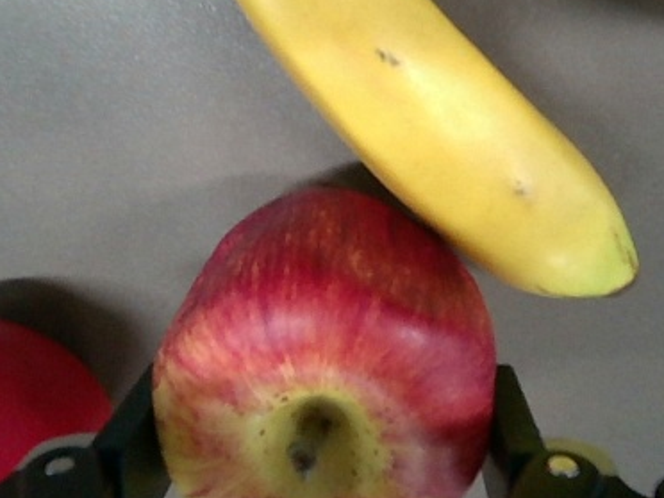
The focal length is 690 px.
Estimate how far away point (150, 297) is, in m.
0.19
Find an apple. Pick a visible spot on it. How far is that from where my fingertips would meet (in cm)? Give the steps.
Where the fingertips would meet: pixel (329, 417), depth ≈ 16.4 cm
Apple: pixel (325, 361), depth ≈ 12.1 cm
Forward = object depth − fingertip depth = 12.1 − 16.4 = -4.3 cm
Right of the fingertips ≈ 0.2 cm
Down from the fingertips ≈ -2.6 cm
Straight-line distance = √(forward² + right² + down²) = √((-4.3)² + 0.2² + (-2.6)²) = 5.0 cm
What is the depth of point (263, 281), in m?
0.13
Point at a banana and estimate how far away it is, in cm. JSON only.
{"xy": [429, 113], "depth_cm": 13.7}
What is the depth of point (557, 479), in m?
0.11
